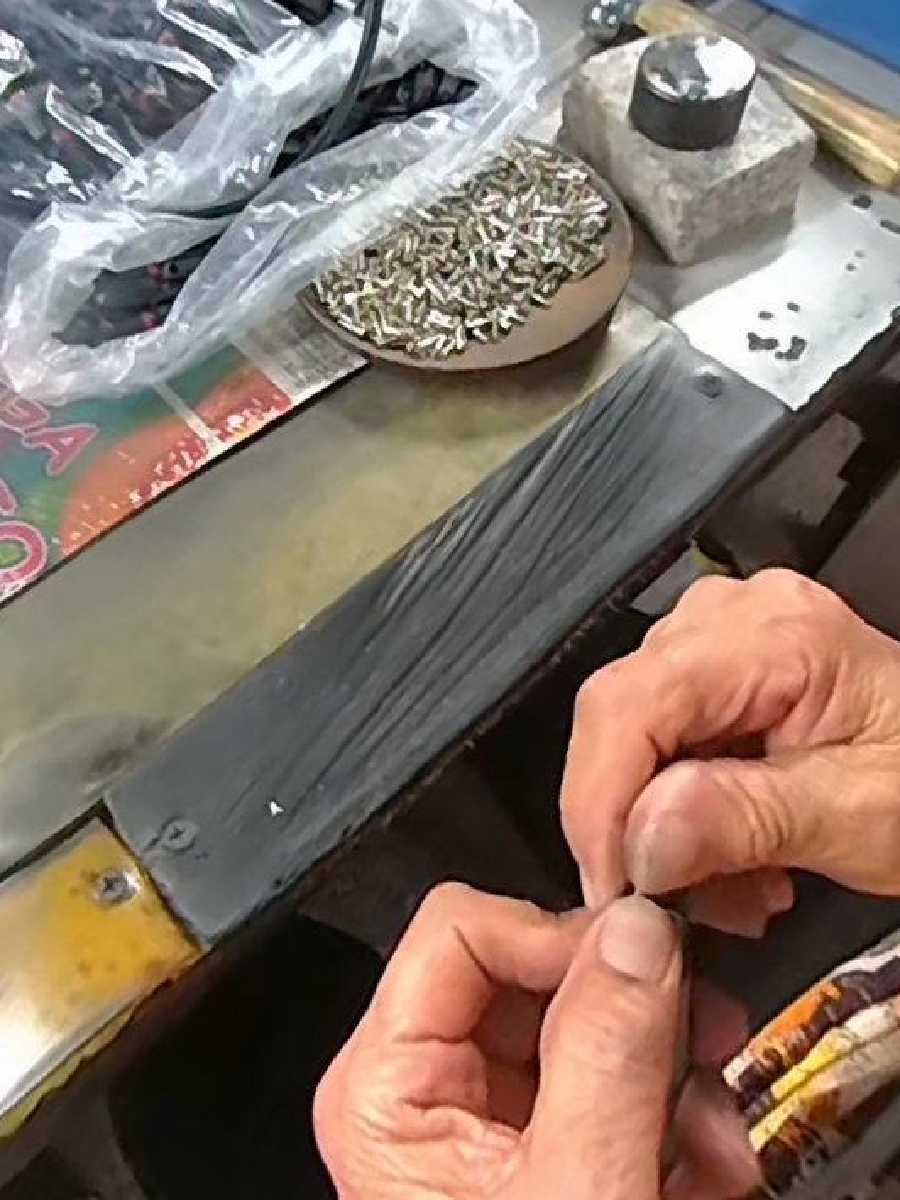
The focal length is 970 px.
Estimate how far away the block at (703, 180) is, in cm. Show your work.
Opposite edges: (608, 48), (764, 224)
Real size ≈ 8.7 cm
Size in the image = √((764 - 608)² + (224 - 48)²) = 235 px
Distance from the camera = focal length · real size / size in the image = 970 · 8.7 / 235 = 35.9 cm
